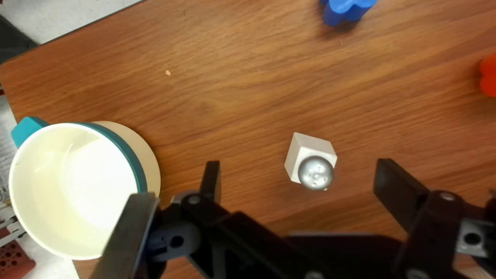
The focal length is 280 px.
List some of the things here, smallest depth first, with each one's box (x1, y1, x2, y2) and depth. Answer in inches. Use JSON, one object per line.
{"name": "white block with silver knob", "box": [284, 133, 337, 190], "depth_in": 8.3}
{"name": "blue plastic object", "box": [11, 117, 49, 148], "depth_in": 10.2}
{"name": "white and teal cup", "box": [9, 117, 160, 260], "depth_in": 12.4}

